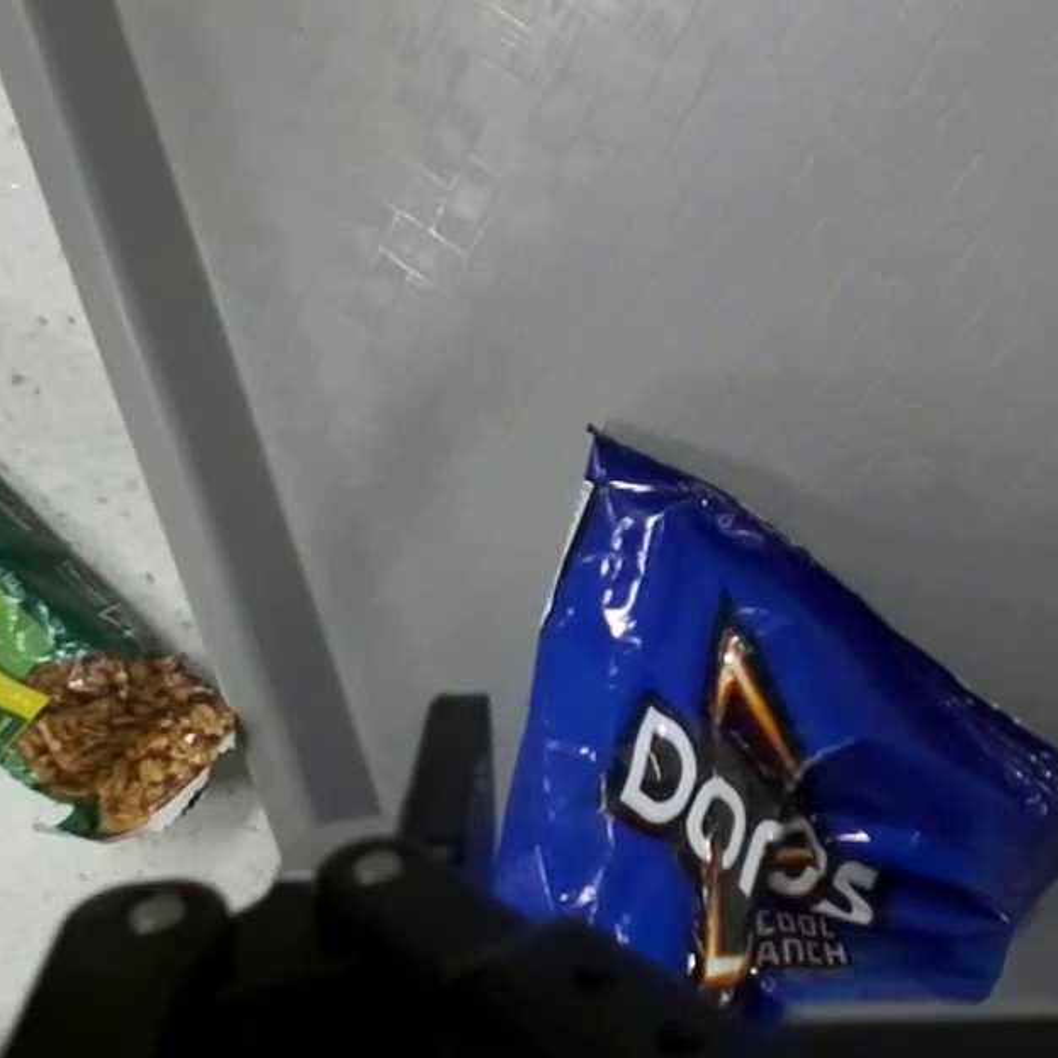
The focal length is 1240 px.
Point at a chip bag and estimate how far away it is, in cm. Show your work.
Position in the image: (790, 812)
Edge pixels: (537, 663), (1045, 888)
Span in the image = √((1045 - 537)² + (888 - 663)²) = 556 px
Physical span ≈ 10.2 cm
Distance from the camera = focal length · physical span / span in the image = 1240 · 10.2 / 556 = 22.7 cm
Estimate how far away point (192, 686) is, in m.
0.271
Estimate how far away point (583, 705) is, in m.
0.242
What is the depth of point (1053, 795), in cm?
21.1
